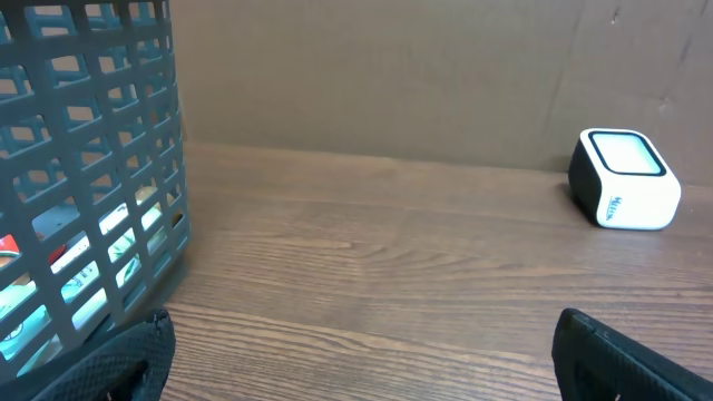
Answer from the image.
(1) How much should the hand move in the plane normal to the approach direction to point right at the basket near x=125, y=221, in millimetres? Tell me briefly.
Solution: Go 155 millimetres to the left and 46 millimetres down.
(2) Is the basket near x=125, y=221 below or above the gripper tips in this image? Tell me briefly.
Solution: In the image, the basket near x=125, y=221 is above the gripper tips.
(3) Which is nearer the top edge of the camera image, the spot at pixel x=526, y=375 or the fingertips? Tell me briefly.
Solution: The fingertips are nearer the top of the camera image than the spot at pixel x=526, y=375.
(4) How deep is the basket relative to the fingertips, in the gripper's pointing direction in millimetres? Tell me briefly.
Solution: Roughly 139 millimetres.
